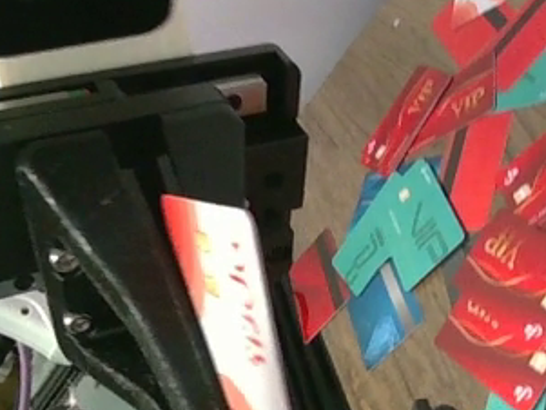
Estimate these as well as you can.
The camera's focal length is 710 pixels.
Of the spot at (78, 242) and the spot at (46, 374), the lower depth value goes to the spot at (78, 242).
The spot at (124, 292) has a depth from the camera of 5 inches.
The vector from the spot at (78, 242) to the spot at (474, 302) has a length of 12 inches.
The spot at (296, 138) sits 8 inches from the camera.
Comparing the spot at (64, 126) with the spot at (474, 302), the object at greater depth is the spot at (474, 302).
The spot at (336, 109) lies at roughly 26 inches from the camera.
